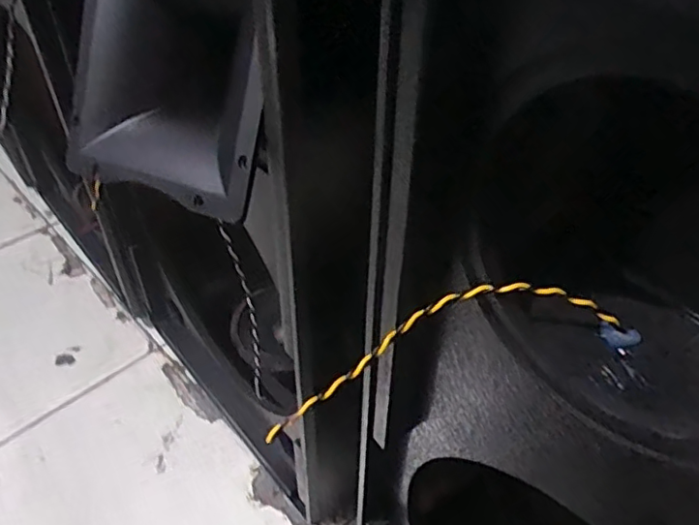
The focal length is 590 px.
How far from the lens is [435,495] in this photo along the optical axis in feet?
1.937

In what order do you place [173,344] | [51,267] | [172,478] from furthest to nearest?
[51,267] > [173,344] > [172,478]

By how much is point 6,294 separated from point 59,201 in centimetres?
17.1

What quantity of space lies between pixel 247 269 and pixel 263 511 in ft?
1.028

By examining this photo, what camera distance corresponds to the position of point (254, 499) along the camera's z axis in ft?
2.422

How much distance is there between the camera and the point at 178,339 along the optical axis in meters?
0.894

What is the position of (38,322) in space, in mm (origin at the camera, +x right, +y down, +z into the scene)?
(-486, 93, 920)

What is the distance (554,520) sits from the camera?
23.31 inches

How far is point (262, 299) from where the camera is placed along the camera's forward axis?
0.857 meters

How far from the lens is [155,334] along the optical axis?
904mm

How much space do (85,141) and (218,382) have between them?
47.3cm

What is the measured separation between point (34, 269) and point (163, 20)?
725 mm

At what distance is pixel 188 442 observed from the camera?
792 mm

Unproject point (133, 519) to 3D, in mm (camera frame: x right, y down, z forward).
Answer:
(-266, 316, 724)

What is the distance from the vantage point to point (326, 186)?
44.2cm

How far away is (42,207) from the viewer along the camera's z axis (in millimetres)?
1102

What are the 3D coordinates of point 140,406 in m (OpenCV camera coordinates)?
(-0.289, 0.199, 0.815)

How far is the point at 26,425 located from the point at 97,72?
1.847 ft

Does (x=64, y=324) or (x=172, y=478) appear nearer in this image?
(x=172, y=478)

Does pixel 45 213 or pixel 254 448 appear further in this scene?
pixel 45 213

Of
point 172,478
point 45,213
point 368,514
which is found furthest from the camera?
point 45,213

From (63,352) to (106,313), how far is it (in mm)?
91

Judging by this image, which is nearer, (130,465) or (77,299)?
(130,465)
